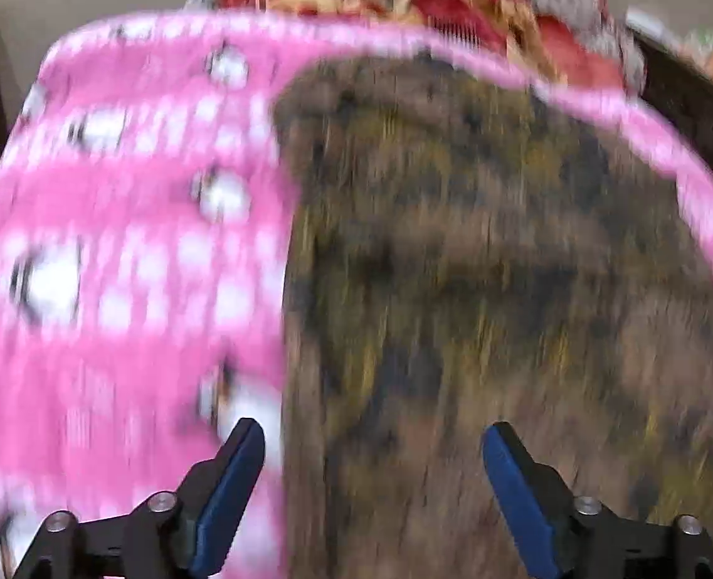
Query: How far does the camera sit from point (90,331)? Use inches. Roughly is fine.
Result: about 5 inches
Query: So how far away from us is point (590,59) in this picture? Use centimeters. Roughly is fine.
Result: about 75 centimeters
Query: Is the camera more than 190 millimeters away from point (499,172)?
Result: yes
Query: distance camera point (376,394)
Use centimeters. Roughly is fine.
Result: about 15 centimeters
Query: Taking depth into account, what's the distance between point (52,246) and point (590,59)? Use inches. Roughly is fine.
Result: about 45 inches
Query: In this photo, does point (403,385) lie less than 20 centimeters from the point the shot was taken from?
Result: yes
